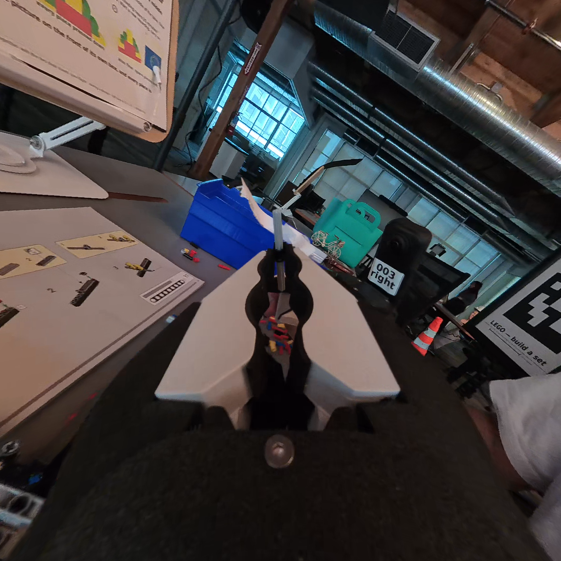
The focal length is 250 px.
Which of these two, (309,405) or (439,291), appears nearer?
(309,405)

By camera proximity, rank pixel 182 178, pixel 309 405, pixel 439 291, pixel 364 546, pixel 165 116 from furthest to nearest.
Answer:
pixel 439 291, pixel 182 178, pixel 165 116, pixel 309 405, pixel 364 546

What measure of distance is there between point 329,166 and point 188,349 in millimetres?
1671

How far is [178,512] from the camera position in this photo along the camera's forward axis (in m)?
0.042

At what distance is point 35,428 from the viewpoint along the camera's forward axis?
0.144m

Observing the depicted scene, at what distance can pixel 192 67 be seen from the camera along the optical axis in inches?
175.36

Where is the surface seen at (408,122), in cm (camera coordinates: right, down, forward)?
(247.8, -302.4, 470.0)

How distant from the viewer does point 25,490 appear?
10.7cm

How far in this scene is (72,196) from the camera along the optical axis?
35.3 cm

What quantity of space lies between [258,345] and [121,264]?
0.946 ft

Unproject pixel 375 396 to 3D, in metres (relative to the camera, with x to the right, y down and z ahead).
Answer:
(0.025, 0.031, 0.064)

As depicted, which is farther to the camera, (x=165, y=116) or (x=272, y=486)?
(x=165, y=116)

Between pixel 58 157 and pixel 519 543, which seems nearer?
pixel 519 543

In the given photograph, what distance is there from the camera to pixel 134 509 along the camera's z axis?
0.042m

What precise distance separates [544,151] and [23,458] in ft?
14.057

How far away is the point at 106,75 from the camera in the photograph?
30.2 cm

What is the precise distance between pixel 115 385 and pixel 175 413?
0.020 meters

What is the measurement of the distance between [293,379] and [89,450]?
0.251 m

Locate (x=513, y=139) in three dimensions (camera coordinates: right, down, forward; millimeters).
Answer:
(2665, -1594, 2771)

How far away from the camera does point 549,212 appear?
442.7cm

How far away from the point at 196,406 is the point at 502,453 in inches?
17.99

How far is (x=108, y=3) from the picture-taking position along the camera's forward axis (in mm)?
287

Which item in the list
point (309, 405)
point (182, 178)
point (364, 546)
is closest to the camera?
point (364, 546)
